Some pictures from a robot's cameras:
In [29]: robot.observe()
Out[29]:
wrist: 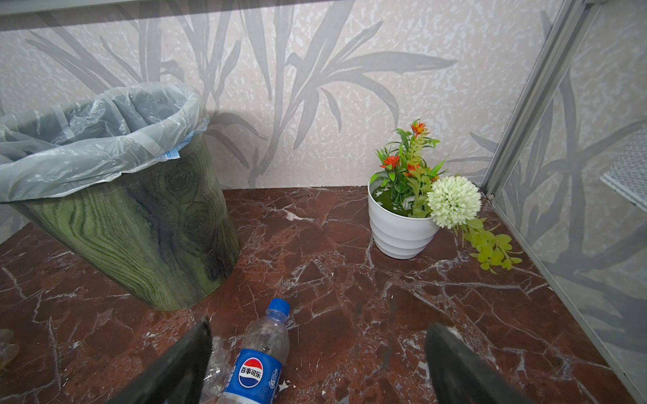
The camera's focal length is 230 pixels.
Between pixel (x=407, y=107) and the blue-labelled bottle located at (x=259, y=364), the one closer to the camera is the blue-labelled bottle located at (x=259, y=364).
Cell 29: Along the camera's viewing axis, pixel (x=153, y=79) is 19.0 inches out.
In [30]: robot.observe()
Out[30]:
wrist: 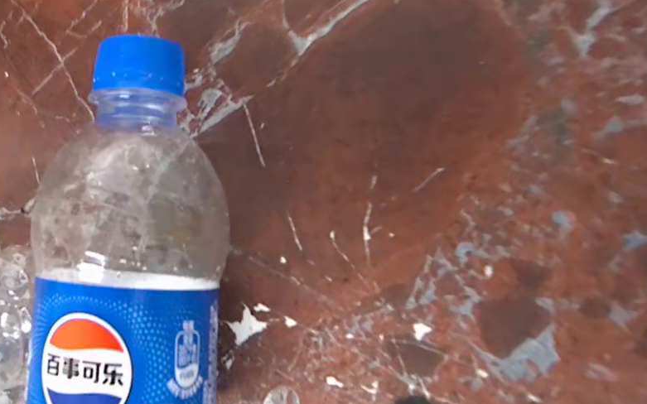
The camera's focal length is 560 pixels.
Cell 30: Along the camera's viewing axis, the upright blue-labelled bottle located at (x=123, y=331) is 5.7 inches out.
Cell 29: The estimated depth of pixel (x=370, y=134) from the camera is 20.6 inches.
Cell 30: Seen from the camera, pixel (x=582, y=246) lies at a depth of 7.2 inches.
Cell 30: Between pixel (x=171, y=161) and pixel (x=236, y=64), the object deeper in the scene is pixel (x=236, y=64).
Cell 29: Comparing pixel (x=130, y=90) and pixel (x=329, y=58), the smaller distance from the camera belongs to pixel (x=130, y=90).
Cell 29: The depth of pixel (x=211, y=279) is 15.0 inches.
